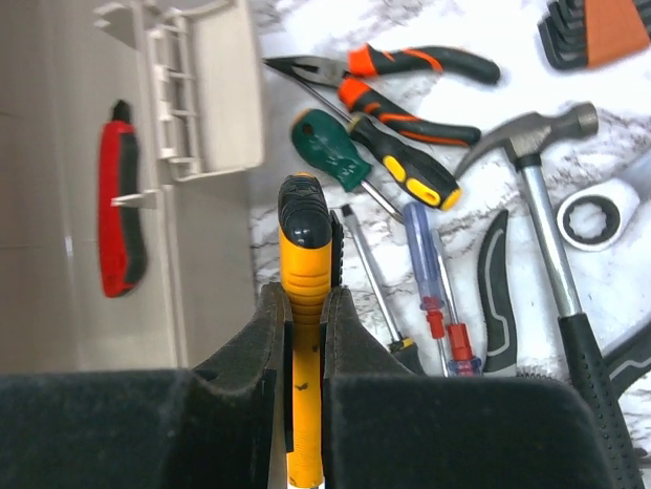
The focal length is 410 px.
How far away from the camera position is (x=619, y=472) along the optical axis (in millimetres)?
211

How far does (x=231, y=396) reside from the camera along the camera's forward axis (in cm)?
4.3

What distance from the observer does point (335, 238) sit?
143 mm

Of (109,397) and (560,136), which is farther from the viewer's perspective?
(560,136)

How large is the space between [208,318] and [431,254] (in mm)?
142

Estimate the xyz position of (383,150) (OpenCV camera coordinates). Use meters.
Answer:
(0.036, -0.059, 0.259)

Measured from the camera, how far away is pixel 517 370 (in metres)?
0.253

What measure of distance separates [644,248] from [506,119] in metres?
0.108

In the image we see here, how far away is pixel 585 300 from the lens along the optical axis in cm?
24.1

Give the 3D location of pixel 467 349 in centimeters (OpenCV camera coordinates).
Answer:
(8.7, 6.5, 25.2)

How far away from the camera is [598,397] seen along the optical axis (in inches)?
8.48

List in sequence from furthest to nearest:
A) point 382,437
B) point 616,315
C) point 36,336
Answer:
1. point 36,336
2. point 616,315
3. point 382,437

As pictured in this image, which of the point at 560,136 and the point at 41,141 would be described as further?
the point at 41,141

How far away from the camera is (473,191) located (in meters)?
0.260

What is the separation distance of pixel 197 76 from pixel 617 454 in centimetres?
29.8

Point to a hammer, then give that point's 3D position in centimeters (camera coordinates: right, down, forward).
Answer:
(548, 221), at (12.7, -1.3, 23.1)

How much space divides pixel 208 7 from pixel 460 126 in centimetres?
15.5

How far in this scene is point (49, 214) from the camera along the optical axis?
1.180 feet
